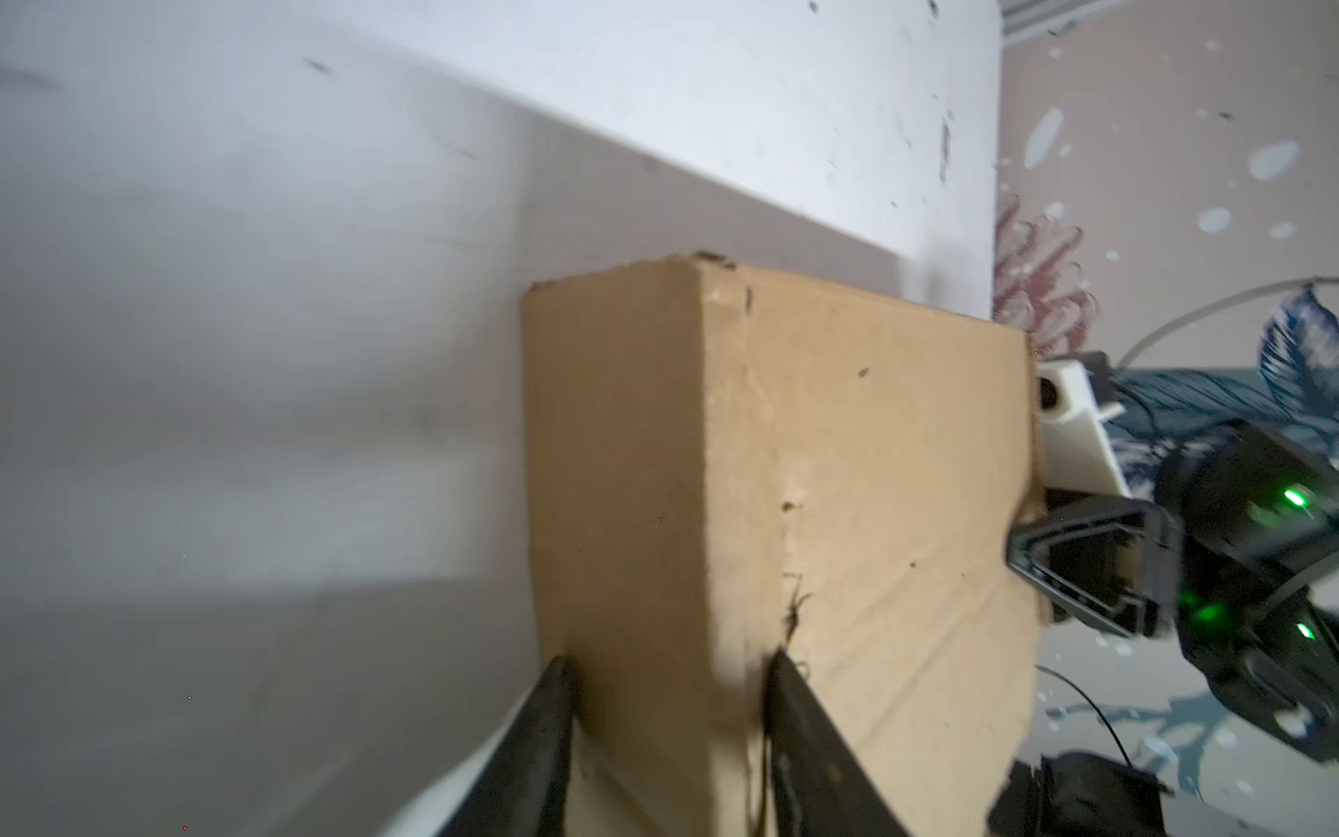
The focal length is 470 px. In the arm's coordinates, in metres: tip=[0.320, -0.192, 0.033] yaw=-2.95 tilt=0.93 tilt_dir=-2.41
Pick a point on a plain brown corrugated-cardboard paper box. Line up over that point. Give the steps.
Plain brown corrugated-cardboard paper box: at (778, 431)
Going straight down, the gripper lands at: (572, 633)
Offset right in the image ≈ 0.010 m
Offset up in the image ≈ 0.047 m
Image right, in the arm's axes = (cos(yaw), sin(yaw)) = (cos(-2.95), sin(-2.95)) = (-0.982, -0.190)
Image up, in the arm's axes = (-sin(yaw), cos(yaw)) = (0.190, -0.982)
Move = offset right * image right + offset up * image up = 0.010 * (-0.982, -0.190) + 0.047 * (0.190, -0.982) = (-0.001, -0.048) m
Target = tip + move = (0.320, -0.192) + (-0.001, -0.048) = (0.319, -0.240) m
Length of the move = sqrt((-0.001)^2 + (-0.048)^2) = 0.048 m
Lined up before the move (within 0.02 m)? 0.048 >= 0.02, so no
